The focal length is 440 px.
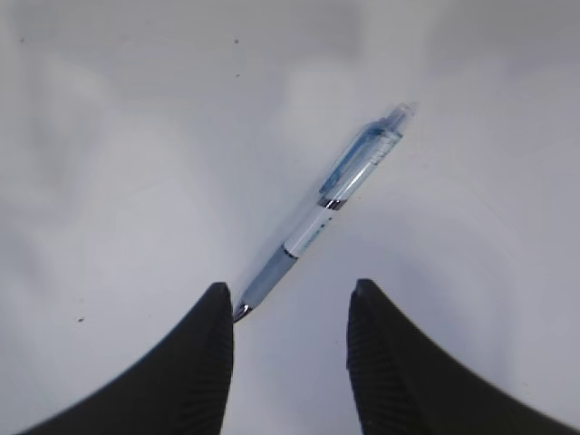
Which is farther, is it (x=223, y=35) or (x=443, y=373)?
(x=223, y=35)

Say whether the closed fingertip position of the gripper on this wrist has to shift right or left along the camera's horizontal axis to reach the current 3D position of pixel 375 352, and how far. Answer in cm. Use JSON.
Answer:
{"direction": "right", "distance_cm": 1.8}

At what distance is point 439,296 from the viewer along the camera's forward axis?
254 mm

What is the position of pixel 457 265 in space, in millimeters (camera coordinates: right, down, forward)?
(92, 37, 248)

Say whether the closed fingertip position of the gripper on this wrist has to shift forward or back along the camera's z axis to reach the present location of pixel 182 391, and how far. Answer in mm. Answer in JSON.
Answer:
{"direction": "back", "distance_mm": 51}

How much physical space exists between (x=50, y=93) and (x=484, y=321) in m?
0.267

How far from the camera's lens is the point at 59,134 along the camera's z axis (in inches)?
9.30

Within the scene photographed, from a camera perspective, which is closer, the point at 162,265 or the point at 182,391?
the point at 182,391

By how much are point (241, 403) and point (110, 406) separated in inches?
9.46

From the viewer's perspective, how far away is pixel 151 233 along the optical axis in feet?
0.824

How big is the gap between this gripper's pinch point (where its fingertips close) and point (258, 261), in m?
0.133

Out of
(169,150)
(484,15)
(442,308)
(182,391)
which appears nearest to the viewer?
(182,391)

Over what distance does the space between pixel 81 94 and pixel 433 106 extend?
17.8cm

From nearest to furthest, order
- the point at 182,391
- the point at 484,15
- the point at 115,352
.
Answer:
the point at 182,391, the point at 484,15, the point at 115,352

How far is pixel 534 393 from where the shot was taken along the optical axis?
27.1cm

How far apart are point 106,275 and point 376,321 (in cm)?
21.0

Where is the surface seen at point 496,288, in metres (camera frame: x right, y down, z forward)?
(0.114, 0.050, 0.251)

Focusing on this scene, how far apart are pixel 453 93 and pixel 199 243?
155 mm

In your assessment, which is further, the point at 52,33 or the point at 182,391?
the point at 52,33

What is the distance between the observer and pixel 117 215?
24.9 cm

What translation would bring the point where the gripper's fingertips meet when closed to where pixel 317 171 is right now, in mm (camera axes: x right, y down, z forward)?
(15, -40, 114)

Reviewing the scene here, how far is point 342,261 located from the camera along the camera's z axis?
9.86 inches

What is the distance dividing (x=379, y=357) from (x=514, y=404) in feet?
0.088

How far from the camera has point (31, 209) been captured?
250 mm

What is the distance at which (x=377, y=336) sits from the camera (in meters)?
0.089

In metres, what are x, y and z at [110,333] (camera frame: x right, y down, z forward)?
(-0.111, 0.081, 0.273)

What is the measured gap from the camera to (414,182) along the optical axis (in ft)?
0.768
